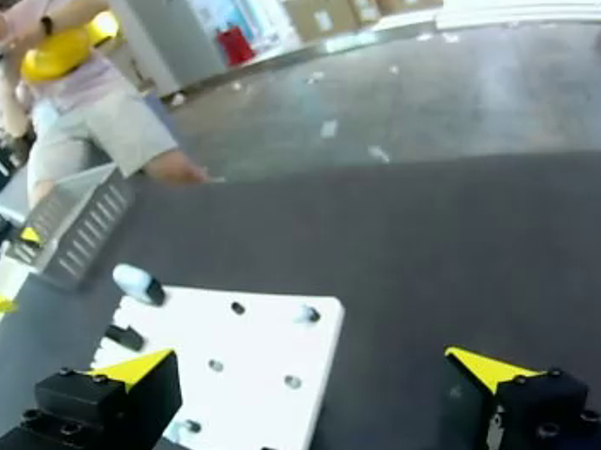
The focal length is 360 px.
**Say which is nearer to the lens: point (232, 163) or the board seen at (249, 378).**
That's the board seen at (249, 378).

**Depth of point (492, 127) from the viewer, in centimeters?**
The depth is 142.3 centimeters.

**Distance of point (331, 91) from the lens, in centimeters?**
Maybe 229.4 centimeters.

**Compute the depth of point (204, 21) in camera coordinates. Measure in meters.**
Roughly 3.018 meters from the viewpoint.

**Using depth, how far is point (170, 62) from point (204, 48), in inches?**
They're about 17.4 inches apart.

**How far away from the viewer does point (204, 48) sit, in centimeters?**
Roughly 320.5 centimeters from the viewpoint.

